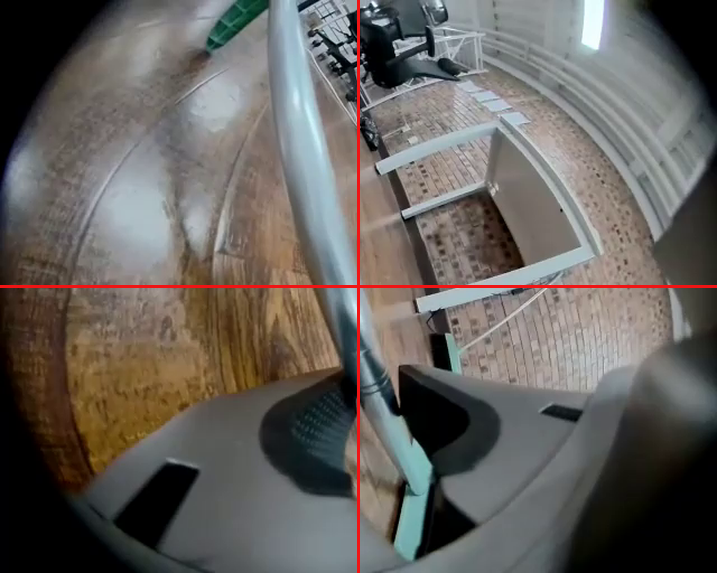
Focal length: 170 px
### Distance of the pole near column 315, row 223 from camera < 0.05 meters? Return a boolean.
false

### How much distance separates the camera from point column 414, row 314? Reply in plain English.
About 0.522 meters from the camera.

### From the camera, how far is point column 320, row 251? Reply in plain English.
Estimated at 0.068 meters.

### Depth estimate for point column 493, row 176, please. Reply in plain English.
0.808 meters.

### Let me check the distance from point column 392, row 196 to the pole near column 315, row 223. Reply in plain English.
Around 1.152 meters, point to point.

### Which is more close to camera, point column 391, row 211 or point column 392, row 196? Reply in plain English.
Point column 391, row 211, I think.

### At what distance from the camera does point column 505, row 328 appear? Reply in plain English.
Close to 0.856 meters.

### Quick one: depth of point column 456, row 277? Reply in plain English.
Close to 1.034 meters.

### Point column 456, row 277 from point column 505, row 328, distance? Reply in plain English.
Just about 0.456 meters.

